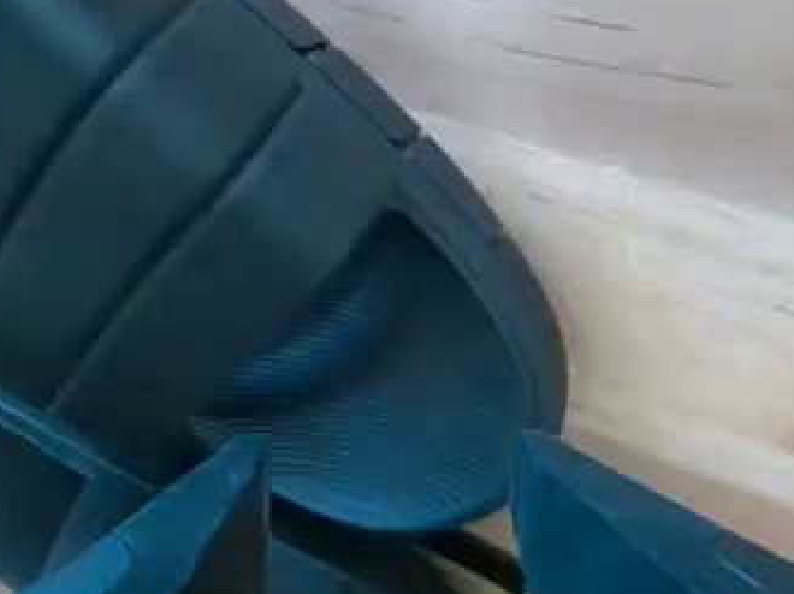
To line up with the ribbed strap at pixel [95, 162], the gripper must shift left.
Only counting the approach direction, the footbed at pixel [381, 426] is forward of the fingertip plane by 5.3 cm.
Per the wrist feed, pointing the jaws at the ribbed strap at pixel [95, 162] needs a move up.
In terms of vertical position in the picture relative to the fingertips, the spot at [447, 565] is further down.
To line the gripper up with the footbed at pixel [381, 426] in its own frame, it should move 0.1 cm to the right and 2.2 cm down.
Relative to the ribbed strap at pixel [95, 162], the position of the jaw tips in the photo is lower.
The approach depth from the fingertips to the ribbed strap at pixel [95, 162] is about 4.1 cm.
